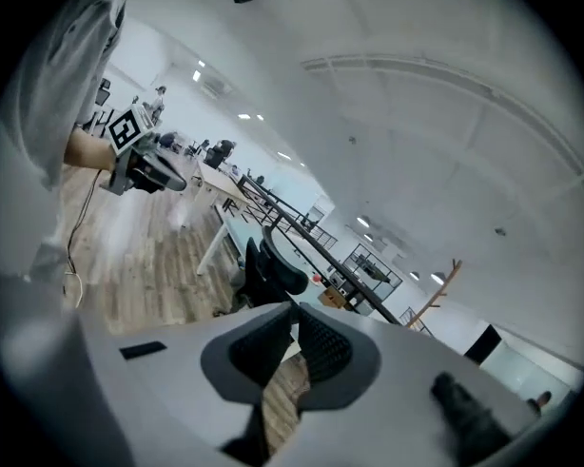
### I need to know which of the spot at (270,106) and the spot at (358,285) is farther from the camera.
spot at (270,106)

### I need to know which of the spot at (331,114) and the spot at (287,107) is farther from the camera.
spot at (331,114)

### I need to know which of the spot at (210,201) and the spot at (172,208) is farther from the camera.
spot at (210,201)

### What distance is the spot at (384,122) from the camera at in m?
2.10

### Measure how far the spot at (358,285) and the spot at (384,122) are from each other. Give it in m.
3.06

